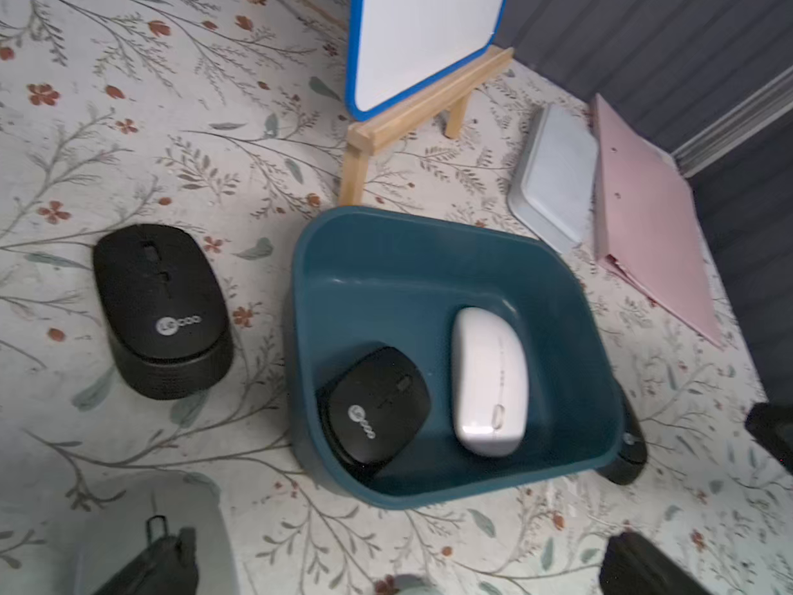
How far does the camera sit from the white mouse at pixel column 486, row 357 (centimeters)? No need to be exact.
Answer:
31
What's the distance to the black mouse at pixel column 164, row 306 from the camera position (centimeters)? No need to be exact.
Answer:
22
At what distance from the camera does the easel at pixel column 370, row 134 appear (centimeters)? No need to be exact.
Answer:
27
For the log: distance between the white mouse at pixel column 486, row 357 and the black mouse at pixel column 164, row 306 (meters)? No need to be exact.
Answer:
0.21
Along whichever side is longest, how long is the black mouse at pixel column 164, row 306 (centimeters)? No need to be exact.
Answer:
10
